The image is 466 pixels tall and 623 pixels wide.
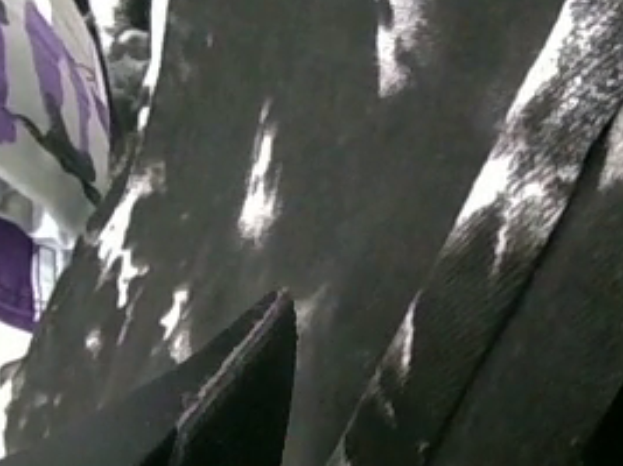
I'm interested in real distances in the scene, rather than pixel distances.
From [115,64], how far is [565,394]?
0.215 m

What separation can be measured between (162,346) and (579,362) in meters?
0.154

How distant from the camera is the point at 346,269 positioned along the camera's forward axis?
17.5 cm

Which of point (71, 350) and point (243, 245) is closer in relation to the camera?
point (243, 245)

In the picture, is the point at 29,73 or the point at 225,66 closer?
the point at 225,66

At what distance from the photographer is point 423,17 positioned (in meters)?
0.167

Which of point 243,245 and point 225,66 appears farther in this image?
point 225,66

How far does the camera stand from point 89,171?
1.056ft

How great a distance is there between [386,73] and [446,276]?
7.1 centimetres

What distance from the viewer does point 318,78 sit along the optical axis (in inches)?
7.86

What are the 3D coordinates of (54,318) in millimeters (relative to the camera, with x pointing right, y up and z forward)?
(-80, -27, 303)

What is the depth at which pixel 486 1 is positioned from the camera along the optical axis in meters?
0.150

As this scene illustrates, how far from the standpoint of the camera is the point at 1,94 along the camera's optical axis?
28.7cm

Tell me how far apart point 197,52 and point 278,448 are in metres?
0.142

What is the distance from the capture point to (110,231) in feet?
0.943

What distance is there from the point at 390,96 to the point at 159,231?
104 millimetres

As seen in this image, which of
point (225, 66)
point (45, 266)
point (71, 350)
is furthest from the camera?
point (45, 266)

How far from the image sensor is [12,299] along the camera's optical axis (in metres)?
0.333

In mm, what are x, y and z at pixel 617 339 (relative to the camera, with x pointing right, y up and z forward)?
(35, -12, 100)

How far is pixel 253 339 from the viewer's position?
0.126m

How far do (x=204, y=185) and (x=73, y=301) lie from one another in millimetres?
80

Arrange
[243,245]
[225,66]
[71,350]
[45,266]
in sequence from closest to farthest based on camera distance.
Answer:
[243,245] < [225,66] < [71,350] < [45,266]

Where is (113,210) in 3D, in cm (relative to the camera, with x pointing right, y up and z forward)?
(-6.0, 0.7, 28.9)
